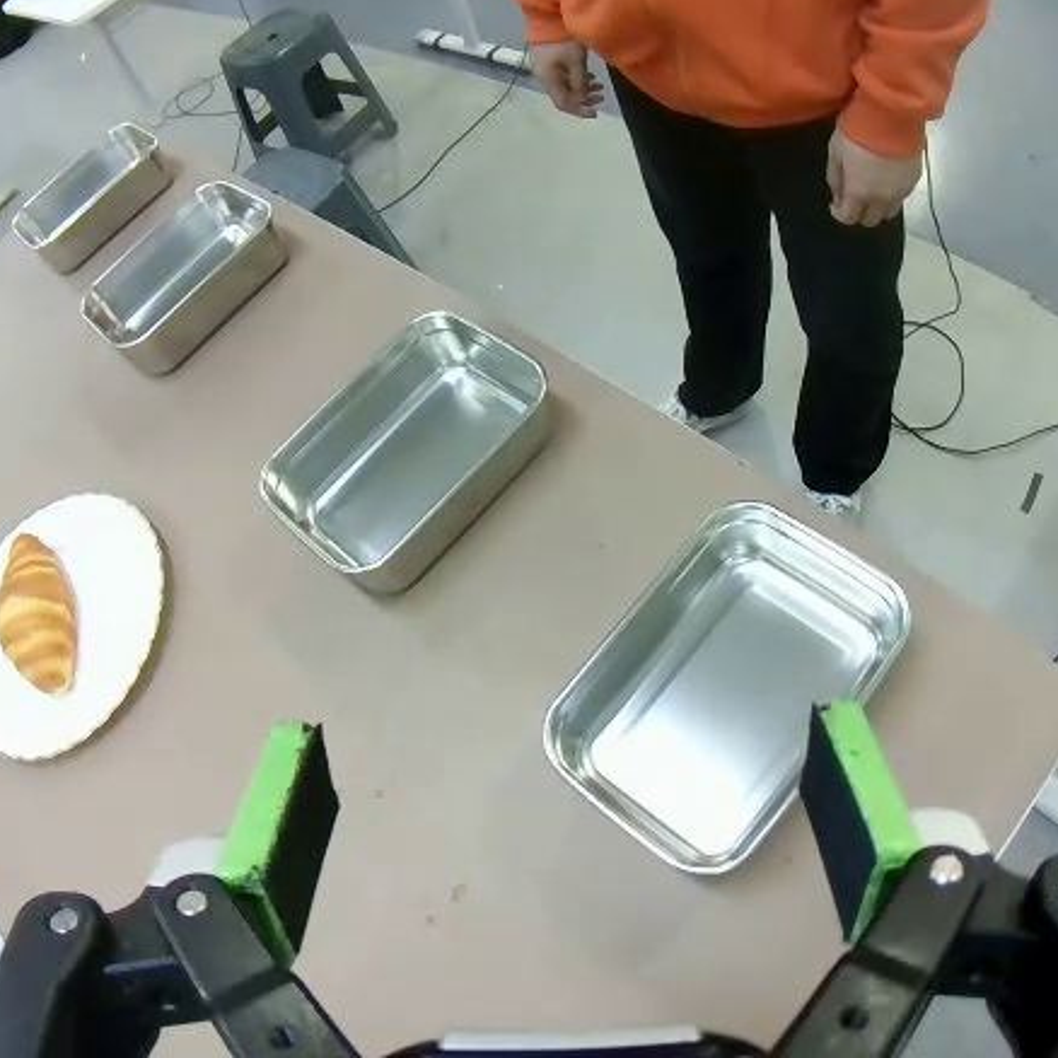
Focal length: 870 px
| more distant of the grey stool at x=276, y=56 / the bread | the grey stool |
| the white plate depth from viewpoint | 25 inches |
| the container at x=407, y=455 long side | 8 inches |
